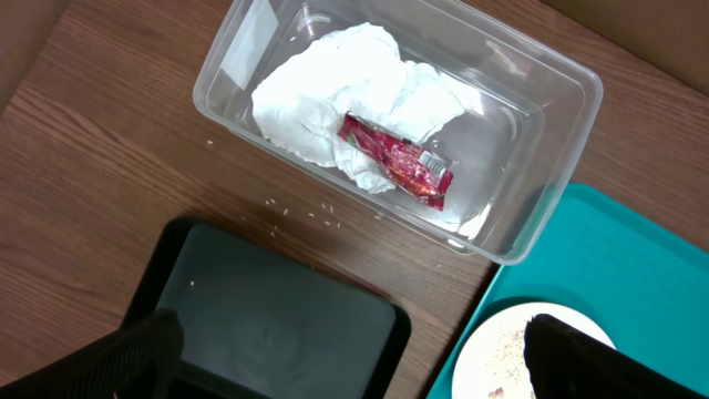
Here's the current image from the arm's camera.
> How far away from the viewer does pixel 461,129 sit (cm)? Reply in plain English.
Roughly 40.7 cm from the viewpoint.
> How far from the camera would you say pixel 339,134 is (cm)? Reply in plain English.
About 37.9 cm from the camera.
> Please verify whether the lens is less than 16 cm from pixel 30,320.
no
